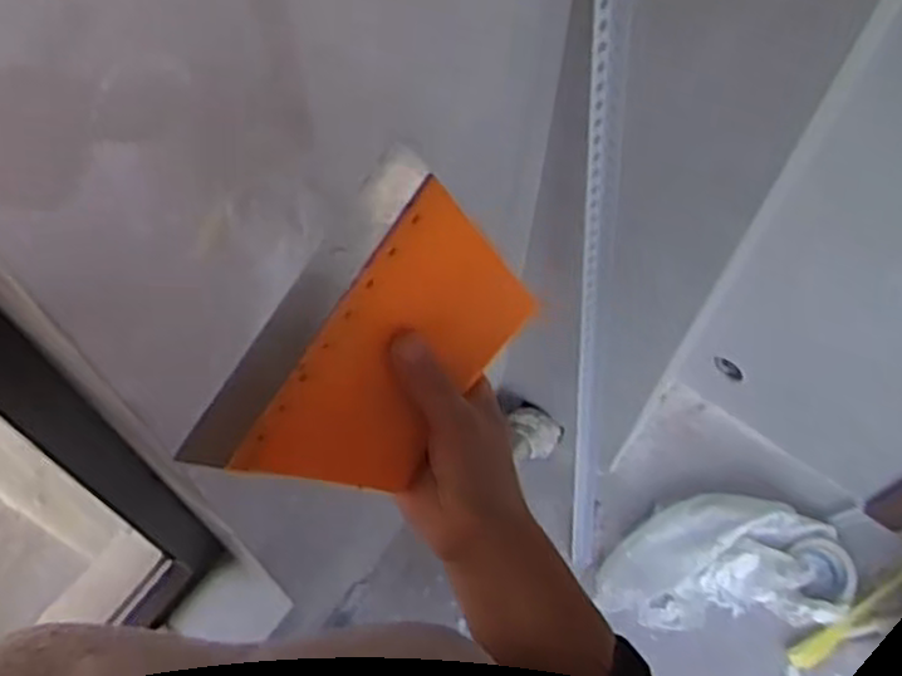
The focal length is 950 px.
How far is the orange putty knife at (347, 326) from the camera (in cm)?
45.2
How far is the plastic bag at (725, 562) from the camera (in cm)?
146.4
